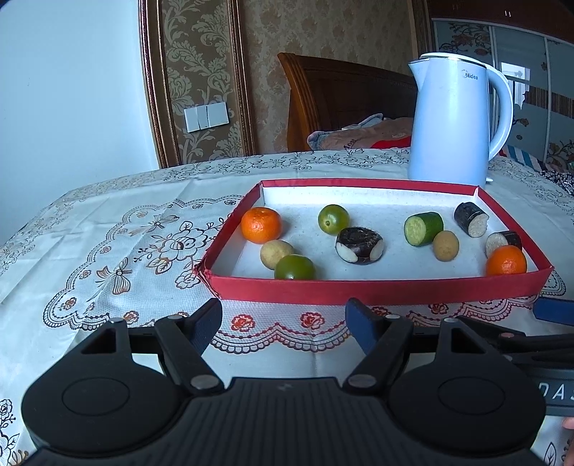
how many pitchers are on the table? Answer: There is one pitcher.
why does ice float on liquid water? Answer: Ice is less dense than liquid water because its molecules sit in a more open crystal structure.
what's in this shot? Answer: A black gripper faces a shallow red-and-white tray of mixed fruit and vegetable-like items on a patterned tablecloth, with a light blue pitcher behind it and a wooden headboard in the background.
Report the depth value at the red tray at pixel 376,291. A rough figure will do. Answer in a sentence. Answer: The red tray at pixel 376,291 sits about 7 inches away.
